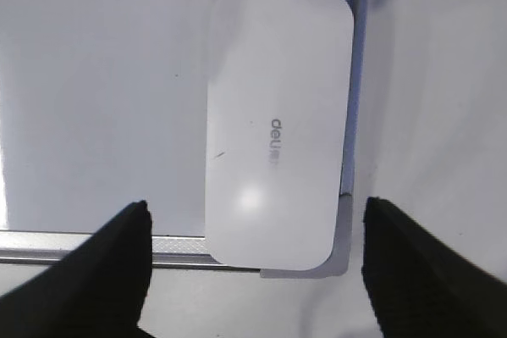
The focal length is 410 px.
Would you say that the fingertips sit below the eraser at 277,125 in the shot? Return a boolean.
True
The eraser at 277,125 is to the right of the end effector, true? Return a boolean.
True
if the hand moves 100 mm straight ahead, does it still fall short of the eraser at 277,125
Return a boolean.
False
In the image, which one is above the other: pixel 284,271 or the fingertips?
The fingertips
